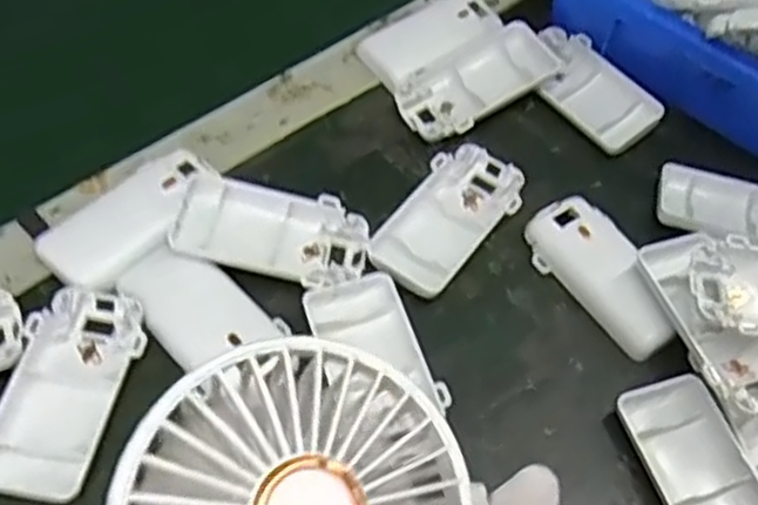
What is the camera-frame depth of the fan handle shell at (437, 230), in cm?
44.8
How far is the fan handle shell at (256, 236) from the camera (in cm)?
42.5
